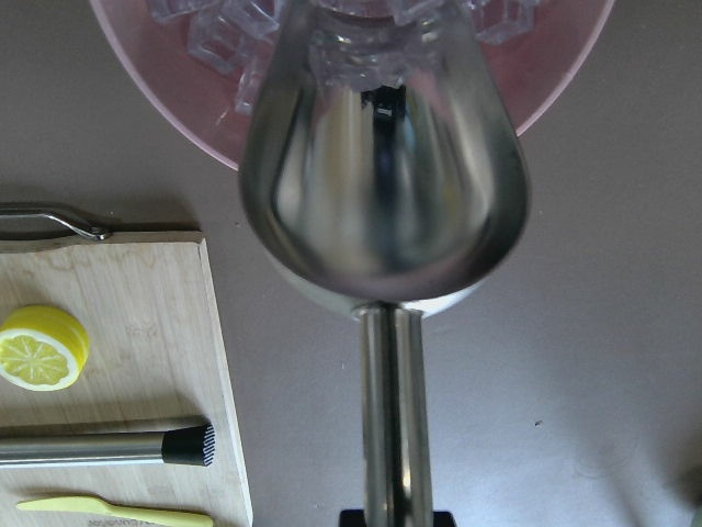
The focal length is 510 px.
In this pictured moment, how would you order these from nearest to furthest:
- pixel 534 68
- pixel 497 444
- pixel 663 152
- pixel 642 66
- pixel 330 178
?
1. pixel 330 178
2. pixel 534 68
3. pixel 642 66
4. pixel 663 152
5. pixel 497 444

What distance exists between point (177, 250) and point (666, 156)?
0.325 m

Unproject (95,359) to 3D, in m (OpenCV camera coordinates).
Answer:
(-0.191, 0.073, 0.377)

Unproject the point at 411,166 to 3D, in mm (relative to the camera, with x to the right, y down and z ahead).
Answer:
(13, -21, 114)

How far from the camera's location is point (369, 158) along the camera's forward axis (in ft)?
0.374

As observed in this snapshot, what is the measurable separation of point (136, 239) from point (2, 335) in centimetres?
11.0

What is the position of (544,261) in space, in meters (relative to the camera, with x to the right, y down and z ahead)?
(0.140, 0.000, 0.369)

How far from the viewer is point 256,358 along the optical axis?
1.327 ft

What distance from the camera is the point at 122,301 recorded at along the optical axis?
0.351m

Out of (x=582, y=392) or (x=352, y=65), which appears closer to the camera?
(x=352, y=65)

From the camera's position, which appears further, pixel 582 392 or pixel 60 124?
pixel 582 392

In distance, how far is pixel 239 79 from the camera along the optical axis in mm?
238

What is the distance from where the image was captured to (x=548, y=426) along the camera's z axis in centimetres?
46.6

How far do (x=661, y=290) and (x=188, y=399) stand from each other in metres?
0.378

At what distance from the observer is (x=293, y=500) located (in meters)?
0.505

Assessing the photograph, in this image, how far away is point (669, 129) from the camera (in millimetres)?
320

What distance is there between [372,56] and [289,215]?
0.044 metres

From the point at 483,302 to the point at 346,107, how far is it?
294 millimetres

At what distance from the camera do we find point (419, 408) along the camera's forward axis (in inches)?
4.05

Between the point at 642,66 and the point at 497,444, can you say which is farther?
the point at 497,444

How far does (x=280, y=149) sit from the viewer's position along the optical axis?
124 millimetres

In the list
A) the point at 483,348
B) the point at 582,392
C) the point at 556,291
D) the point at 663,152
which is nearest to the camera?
the point at 663,152

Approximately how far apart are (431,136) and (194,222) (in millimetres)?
254
